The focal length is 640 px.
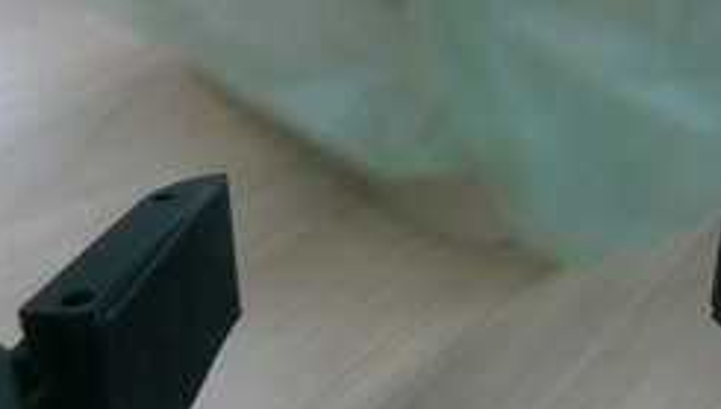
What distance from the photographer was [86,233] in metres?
0.19

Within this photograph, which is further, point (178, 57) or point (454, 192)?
point (178, 57)

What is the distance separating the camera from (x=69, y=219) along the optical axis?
19.1cm

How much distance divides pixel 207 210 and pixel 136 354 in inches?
0.87

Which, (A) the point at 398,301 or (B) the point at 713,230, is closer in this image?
(A) the point at 398,301

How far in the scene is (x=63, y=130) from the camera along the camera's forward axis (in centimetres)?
21.1

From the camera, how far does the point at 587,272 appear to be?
193 millimetres

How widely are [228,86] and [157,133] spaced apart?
3.1 centimetres

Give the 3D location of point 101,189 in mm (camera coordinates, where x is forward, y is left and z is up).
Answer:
(198, 76, 5)

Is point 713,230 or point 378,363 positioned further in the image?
point 713,230

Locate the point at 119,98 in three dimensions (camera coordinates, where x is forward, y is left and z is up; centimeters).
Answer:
(22.2, 8.1, 3.6)

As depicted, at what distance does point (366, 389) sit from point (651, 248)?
10.4cm

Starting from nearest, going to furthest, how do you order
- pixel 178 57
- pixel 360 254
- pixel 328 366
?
pixel 328 366 → pixel 360 254 → pixel 178 57

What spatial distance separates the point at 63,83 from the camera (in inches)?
8.84

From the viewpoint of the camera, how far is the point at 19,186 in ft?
0.65

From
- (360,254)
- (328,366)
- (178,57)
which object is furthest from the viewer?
(178,57)

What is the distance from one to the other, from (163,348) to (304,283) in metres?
0.11

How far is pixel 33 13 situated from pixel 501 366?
0.21 metres

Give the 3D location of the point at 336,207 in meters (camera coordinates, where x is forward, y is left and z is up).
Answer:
(0.201, 0.007, -0.001)

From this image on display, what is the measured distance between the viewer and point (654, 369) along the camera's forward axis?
0.17 m

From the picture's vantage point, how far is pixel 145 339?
0.242 feet

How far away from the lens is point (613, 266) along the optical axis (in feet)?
0.64

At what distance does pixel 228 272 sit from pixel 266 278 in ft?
0.30
